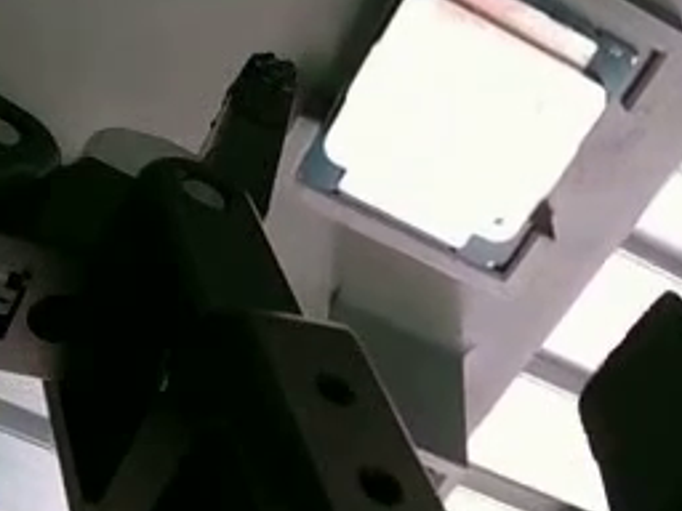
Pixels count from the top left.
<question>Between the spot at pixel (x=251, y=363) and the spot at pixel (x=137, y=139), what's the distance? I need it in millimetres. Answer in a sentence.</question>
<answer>As the crow flies, the spot at pixel (x=251, y=363) to the spot at pixel (x=137, y=139) is 46mm.</answer>
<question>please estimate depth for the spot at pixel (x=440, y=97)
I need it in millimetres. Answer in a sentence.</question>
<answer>The distance between the camera and the spot at pixel (x=440, y=97) comes out to 195mm.</answer>
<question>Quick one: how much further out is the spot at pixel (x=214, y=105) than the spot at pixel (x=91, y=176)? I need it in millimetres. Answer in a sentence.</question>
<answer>The additional distance from the camera to the spot at pixel (x=214, y=105), beyond the spot at pixel (x=91, y=176), is 104mm.</answer>
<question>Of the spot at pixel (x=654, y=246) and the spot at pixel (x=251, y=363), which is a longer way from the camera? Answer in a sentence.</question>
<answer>Between the spot at pixel (x=251, y=363) and the spot at pixel (x=654, y=246), the one that lies farther from the camera is the spot at pixel (x=654, y=246).</answer>
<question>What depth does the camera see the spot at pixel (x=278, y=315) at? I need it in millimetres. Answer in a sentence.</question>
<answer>The estimated depth of the spot at pixel (x=278, y=315) from the camera is 94mm.</answer>
